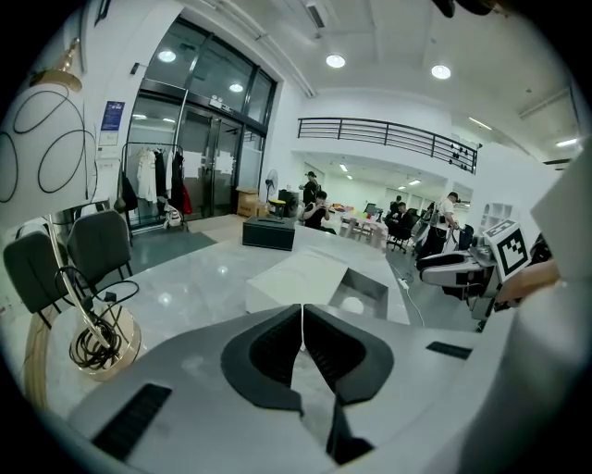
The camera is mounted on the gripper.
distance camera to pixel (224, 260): 413 mm
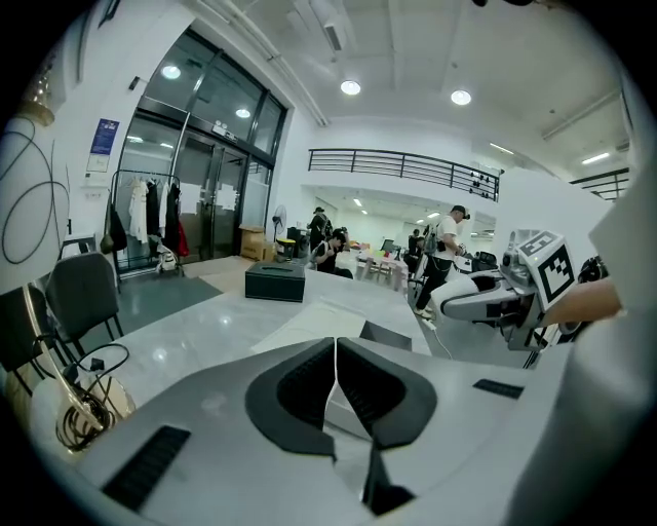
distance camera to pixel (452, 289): 190 mm
